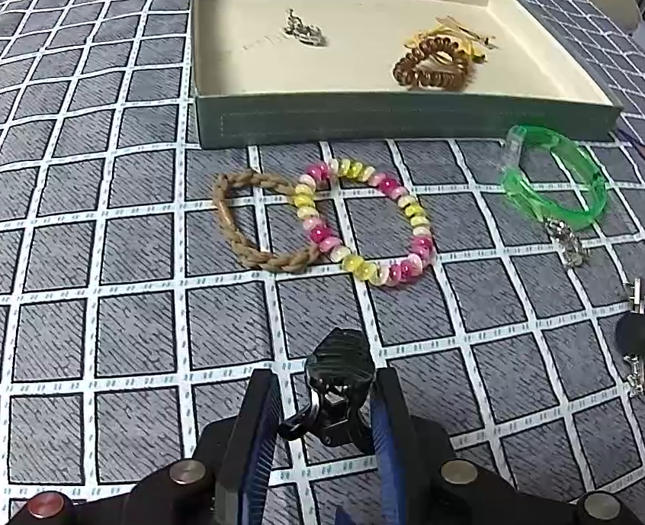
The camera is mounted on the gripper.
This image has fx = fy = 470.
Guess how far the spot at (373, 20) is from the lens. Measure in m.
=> around 0.347 meters
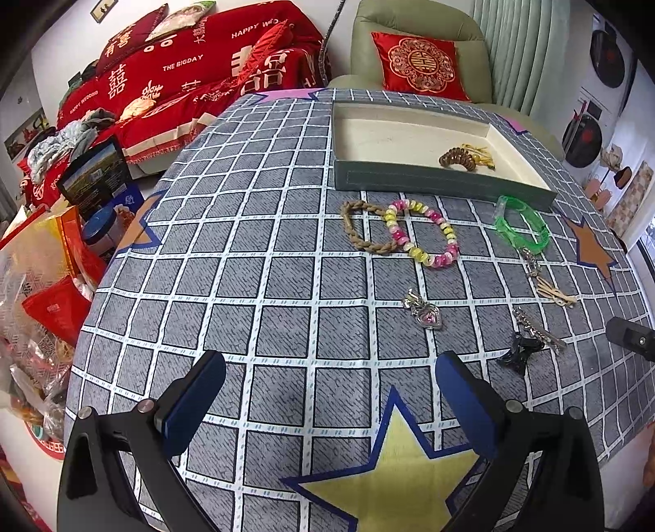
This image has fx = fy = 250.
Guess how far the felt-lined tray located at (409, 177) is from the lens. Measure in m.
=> around 0.223 meters
